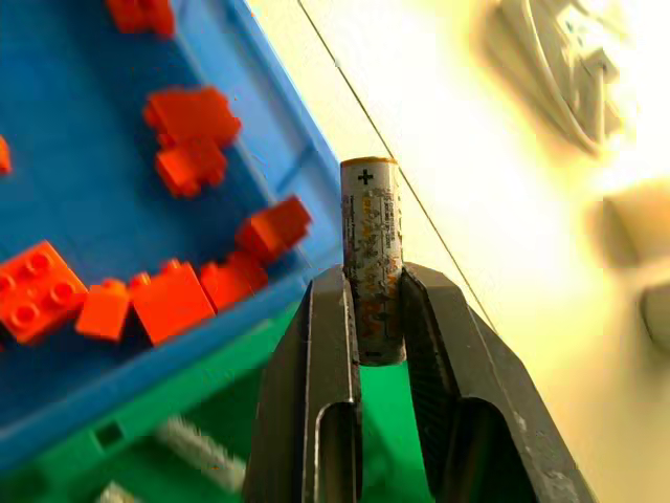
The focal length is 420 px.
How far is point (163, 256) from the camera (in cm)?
20.2
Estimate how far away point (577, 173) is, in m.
0.366
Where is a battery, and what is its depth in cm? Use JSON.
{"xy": [371, 191], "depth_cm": 9.5}
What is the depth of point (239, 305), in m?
0.157
